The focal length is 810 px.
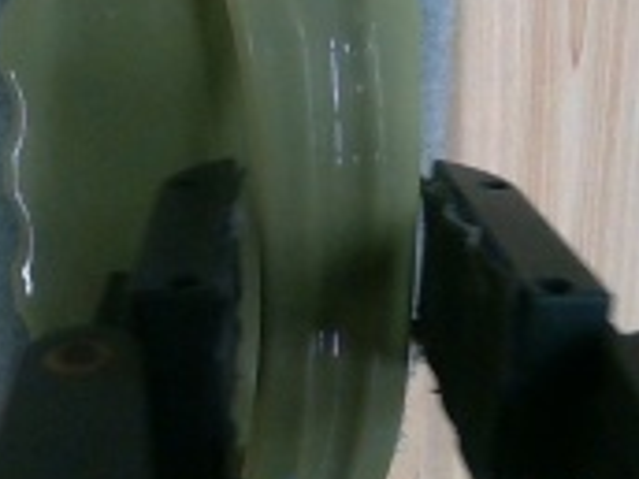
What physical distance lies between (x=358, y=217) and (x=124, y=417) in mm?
41

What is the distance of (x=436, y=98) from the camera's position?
0.651ft

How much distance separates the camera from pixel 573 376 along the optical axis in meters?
0.079

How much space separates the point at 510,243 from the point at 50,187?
6.9 cm

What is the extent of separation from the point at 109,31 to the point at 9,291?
0.185 feet

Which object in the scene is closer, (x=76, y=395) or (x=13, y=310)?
(x=76, y=395)

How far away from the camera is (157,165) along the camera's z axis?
0.378 ft

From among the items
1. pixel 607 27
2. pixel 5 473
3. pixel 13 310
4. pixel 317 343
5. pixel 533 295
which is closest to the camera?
pixel 5 473

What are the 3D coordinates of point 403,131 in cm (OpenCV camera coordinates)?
(1.0, -1.3, 9.5)

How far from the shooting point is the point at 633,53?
24.3 centimetres

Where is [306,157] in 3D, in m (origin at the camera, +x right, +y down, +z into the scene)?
(-0.002, -0.009, 0.091)

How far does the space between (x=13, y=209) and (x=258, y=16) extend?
0.202ft

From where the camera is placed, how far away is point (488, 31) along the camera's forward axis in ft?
0.674

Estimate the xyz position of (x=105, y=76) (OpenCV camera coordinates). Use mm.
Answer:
(-30, -23, 111)

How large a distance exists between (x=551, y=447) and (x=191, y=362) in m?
0.036

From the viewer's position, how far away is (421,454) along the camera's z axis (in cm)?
24.0

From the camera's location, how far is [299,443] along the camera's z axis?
9.8 cm

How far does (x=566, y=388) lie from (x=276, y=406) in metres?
0.034

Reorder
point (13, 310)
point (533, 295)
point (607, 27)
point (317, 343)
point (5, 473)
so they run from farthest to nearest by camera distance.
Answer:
point (607, 27), point (13, 310), point (317, 343), point (533, 295), point (5, 473)

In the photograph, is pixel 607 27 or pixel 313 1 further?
pixel 607 27

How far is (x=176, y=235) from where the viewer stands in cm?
8.2

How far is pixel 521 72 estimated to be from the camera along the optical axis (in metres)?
0.217

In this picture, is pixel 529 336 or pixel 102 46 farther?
pixel 102 46
